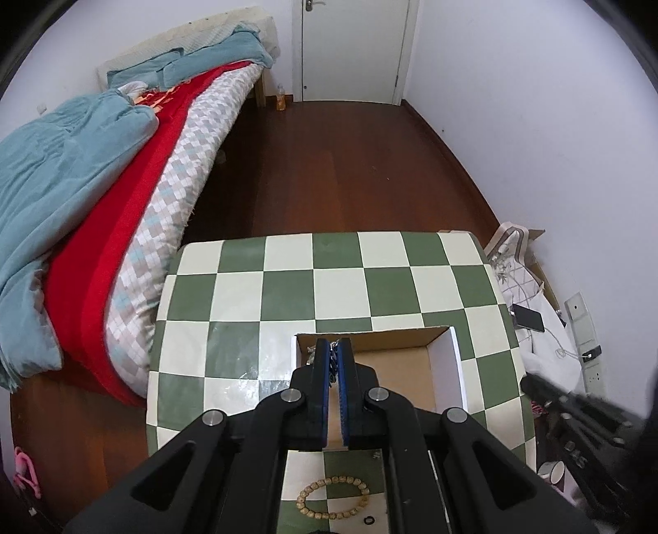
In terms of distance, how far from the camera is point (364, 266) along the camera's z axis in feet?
1.217

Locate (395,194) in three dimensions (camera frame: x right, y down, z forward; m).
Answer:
(0.300, -0.392, 1.109)

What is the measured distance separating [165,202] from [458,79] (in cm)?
152.7

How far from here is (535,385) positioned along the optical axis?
4.65 inches

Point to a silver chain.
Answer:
(334, 344)

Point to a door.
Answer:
(349,49)

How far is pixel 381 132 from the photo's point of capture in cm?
144.1

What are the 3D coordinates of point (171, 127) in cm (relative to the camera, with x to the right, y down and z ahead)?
(-47.0, -44.6, 53.4)

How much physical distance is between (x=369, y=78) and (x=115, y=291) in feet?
7.033

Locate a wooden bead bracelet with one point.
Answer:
[332,503]

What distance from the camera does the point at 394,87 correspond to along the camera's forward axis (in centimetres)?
160.1

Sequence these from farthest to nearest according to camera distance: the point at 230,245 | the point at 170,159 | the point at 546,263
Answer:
the point at 546,263 → the point at 170,159 → the point at 230,245

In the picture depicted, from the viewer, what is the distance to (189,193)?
479 millimetres

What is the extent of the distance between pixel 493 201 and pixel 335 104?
1.466m

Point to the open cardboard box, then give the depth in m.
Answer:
(457, 362), 0.233 m

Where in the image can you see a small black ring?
(369, 520)

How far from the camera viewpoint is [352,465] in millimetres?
232

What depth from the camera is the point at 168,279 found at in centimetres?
34.2

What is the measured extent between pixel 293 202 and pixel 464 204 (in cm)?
85.5

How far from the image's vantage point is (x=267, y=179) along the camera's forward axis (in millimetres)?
1119

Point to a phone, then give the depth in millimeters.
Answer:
[528, 318], 585 millimeters

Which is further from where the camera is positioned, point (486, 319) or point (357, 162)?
point (357, 162)

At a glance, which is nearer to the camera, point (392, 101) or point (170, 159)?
point (170, 159)
